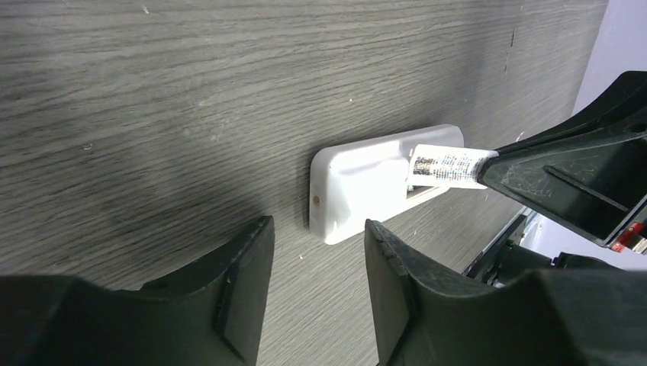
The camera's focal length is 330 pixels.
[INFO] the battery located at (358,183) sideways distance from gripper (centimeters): right by 2.0
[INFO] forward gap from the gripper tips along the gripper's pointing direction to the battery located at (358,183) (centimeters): 2.1
